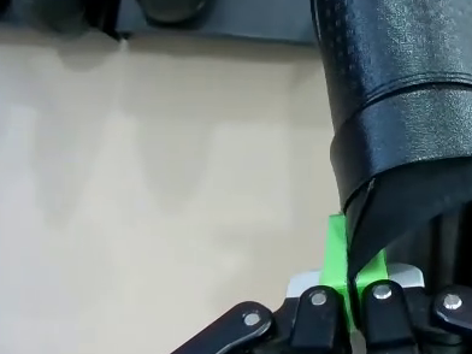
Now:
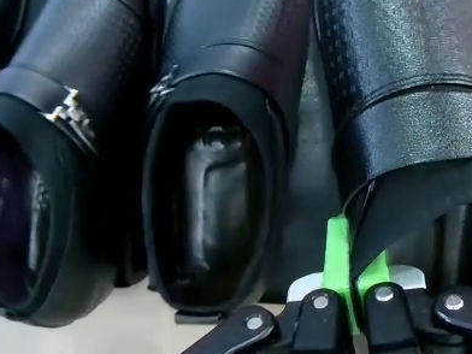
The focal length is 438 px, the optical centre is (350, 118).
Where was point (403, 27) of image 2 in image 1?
moved
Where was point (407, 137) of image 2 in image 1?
moved
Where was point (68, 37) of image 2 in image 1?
out of view
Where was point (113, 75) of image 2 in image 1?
out of view
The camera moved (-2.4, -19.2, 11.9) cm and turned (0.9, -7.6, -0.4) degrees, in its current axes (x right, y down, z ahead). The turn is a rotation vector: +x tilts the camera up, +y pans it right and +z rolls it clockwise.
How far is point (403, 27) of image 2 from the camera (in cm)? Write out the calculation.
Same point in image 1: it moved, so can't triangulate
Depth ≈ 12.9 cm
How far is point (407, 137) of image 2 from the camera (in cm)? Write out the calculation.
Same point in image 1: it moved, so can't triangulate
Depth ≈ 11.6 cm
